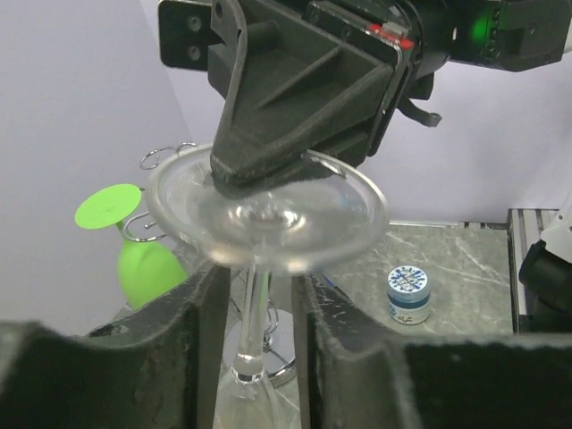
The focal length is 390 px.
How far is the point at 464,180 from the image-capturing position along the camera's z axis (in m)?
0.769

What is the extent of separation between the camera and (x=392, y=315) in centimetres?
61.8

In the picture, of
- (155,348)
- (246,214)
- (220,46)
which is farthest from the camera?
(220,46)

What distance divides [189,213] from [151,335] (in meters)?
0.046

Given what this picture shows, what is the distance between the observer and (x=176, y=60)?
237 millimetres

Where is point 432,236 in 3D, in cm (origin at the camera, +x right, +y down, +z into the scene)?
(28.6, 4.3, 76.1)

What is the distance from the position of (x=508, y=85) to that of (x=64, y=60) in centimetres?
75.4

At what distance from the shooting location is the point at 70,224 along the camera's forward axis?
682 mm

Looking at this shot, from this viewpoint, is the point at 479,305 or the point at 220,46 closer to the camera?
the point at 220,46

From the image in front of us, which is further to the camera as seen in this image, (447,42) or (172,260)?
(172,260)

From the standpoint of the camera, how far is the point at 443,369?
0.106ft

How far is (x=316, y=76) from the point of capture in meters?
0.153

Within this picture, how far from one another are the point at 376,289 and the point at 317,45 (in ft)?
1.894

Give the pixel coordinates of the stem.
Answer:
(256, 304)

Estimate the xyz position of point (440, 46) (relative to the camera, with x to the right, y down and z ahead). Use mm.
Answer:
(89, -96, 223)

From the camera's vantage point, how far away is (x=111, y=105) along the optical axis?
2.449 feet

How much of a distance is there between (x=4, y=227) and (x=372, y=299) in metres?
0.603

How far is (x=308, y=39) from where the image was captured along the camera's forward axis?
16.3cm
